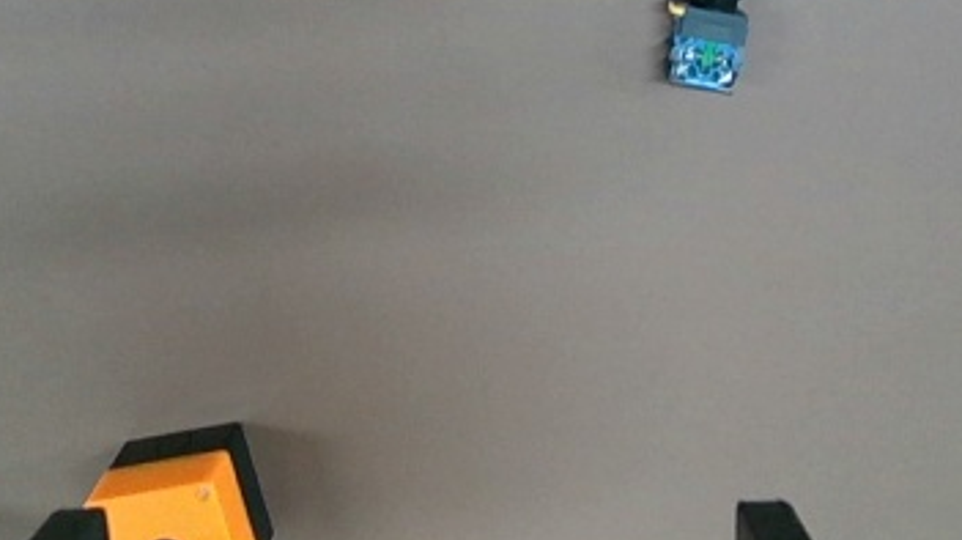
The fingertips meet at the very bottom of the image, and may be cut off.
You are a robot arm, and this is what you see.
(1) Which side would I find the button located at (713, 15) on relative to my fingers, left or right?
Solution: Right
(2) In the image seen by the wrist camera, must the arm shift upward or downward to aim at the button located at (713, 15)?
Solution: Up
(3) Forward gap along the gripper's pointing direction between gripper tips and the button located at (713, 15)?
Solution: ~364 mm
(4) If I'm looking through this camera, how far away is the orange box located at (182, 524)?
Solution: ~552 mm
